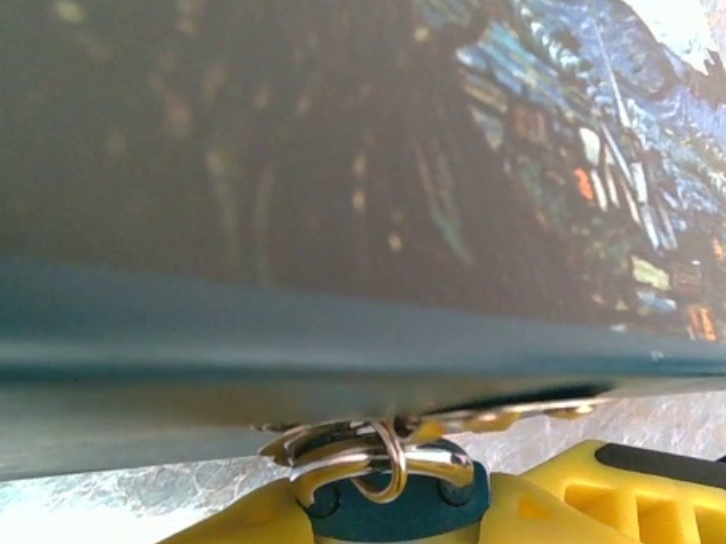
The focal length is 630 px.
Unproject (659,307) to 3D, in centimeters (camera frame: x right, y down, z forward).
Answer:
(3.4, 0.4, 7.1)

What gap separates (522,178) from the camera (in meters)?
0.061

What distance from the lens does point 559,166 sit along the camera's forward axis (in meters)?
0.066

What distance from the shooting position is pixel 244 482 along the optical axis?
0.170 meters

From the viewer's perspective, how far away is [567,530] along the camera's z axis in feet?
0.244

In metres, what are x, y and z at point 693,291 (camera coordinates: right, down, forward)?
(0.042, 0.002, 0.079)

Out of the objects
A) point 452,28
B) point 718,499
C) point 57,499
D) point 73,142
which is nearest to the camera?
point 73,142

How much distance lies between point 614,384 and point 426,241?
0.033m

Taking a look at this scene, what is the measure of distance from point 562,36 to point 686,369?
4.3cm

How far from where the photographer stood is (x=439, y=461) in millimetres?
78

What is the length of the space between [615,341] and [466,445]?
18.5 cm

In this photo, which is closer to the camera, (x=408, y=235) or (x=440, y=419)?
(x=408, y=235)

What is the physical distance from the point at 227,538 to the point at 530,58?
0.212 ft

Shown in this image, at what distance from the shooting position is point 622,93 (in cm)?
8.2

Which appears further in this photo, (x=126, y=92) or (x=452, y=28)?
(x=452, y=28)

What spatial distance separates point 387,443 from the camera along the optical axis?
0.073 metres

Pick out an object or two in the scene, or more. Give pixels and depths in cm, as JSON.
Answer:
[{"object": "padlock", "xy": [399, 514], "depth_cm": 7.9}]

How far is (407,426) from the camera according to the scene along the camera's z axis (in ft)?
0.237
